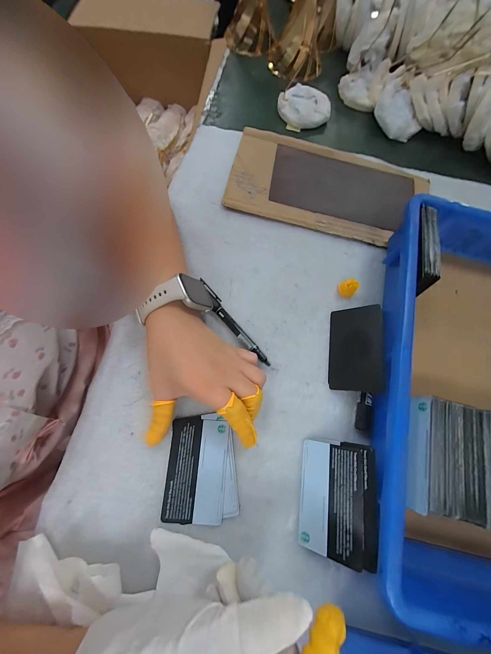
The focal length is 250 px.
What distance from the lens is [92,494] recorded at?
224 millimetres

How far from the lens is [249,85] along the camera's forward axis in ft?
1.337

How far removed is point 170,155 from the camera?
0.651 meters

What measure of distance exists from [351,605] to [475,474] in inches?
5.89

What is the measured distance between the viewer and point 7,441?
0.226 m

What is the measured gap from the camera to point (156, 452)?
239 millimetres

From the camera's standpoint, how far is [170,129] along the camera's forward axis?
2.251 feet

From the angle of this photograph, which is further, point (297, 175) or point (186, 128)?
point (186, 128)

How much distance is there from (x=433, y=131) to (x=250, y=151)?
28.9 centimetres

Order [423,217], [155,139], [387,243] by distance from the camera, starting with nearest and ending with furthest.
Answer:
[423,217], [387,243], [155,139]

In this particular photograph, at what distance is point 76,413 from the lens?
32.8 cm

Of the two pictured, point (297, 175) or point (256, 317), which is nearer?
point (256, 317)

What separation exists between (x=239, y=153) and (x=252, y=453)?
37.4 centimetres

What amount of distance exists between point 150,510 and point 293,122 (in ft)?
1.719

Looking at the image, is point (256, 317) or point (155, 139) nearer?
point (256, 317)

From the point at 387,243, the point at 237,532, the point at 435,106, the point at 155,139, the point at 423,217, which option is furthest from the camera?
the point at 155,139

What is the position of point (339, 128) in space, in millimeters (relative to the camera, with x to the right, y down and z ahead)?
(150, -319, 404)

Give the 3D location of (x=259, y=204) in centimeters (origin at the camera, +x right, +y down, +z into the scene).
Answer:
(1.9, -16.1, 33.1)

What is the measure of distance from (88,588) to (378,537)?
0.731ft

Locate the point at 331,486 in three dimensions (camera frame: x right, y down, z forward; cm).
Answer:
(7.6, 14.1, 22.3)

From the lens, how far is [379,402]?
244 mm

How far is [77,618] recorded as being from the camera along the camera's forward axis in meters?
0.182

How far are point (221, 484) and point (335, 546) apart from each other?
0.105 meters
